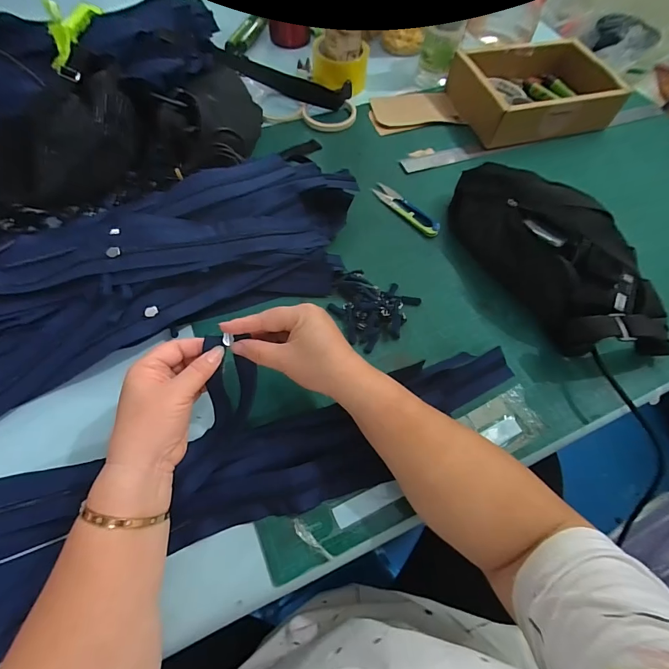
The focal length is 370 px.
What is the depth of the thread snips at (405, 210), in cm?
52.9
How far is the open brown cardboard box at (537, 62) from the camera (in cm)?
62.9
